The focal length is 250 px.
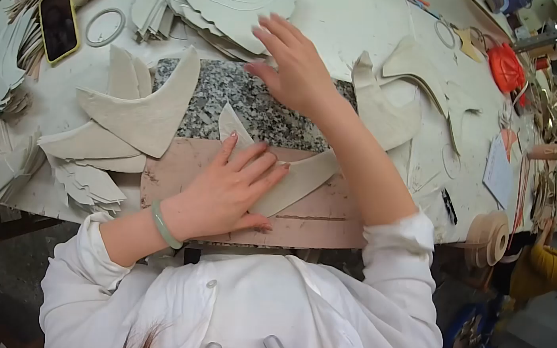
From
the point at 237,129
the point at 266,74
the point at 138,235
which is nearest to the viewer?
the point at 138,235

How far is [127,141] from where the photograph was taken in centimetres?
29.5

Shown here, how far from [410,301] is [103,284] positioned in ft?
1.150

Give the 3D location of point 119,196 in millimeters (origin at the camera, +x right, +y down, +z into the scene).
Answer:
(-231, 31, 302)

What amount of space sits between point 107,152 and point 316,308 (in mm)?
334

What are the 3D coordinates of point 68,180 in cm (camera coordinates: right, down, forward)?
(-31.1, 0.7, 26.7)

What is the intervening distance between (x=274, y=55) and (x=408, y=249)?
0.906 feet

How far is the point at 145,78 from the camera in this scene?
0.298m

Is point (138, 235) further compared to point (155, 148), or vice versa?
point (155, 148)

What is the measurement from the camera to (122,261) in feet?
0.813

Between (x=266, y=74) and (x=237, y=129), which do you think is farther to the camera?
(x=237, y=129)

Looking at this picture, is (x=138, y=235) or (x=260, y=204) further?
(x=260, y=204)

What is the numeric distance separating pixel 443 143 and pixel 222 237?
1.698 feet

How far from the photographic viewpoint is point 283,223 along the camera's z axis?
1.186 feet

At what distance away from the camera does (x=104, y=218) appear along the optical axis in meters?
0.259

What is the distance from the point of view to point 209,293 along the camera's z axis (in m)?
0.217

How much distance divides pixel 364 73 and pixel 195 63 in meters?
0.263

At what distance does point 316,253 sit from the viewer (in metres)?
0.505

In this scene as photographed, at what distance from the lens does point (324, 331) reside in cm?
19.4

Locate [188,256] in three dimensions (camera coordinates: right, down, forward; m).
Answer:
(-0.137, 0.128, 0.345)

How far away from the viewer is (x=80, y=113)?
10.27 inches

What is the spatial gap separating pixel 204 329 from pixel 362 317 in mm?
155

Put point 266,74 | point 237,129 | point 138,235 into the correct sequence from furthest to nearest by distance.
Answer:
point 237,129, point 266,74, point 138,235
